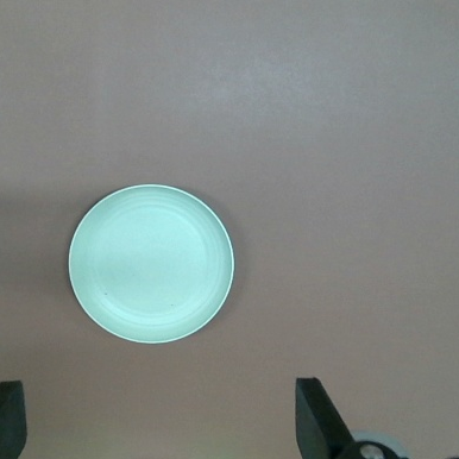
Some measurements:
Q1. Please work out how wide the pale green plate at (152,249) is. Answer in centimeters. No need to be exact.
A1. roughly 22 centimeters

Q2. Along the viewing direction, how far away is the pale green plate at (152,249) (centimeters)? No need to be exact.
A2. roughly 64 centimeters

